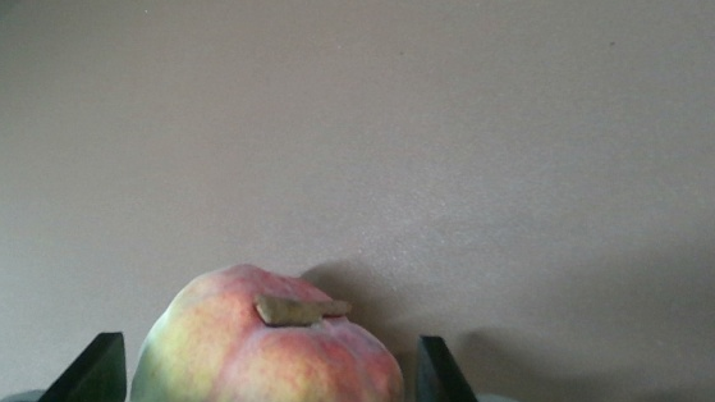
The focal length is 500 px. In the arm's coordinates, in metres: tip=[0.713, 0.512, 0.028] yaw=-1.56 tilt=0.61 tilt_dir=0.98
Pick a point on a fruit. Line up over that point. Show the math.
Fruit: pixel (238, 393)
Going straight down, the gripper lands at: (276, 346)
Gap right in the picture ≈ 0.015 m, after correcting for the viewing angle (in raw pixels, the point is left of the landing spot)
Gap up in the picture ≈ -0.006 m
Picture right, in the arm's axes = (cos(yaw), sin(yaw)) = (cos(-1.56), sin(-1.56)) = (0.011, -1.000)
Picture up, in the arm's axes = (-sin(yaw), cos(yaw)) = (1.000, 0.011)
Move = gap right × picture right + gap up × picture up = 0.015 × (0.011, -1.000) + (-0.006) × (1.000, 0.011) = (-0.006, -0.015) m
New position = tip + move = (0.713, 0.512) + (-0.006, -0.015) = (0.707, 0.497) m
Length of the move = √((-0.006)² + (-0.015)²) = 0.016 m
Lined up before the move (within 0.02 m)? 0.016 < 0.02, so yes
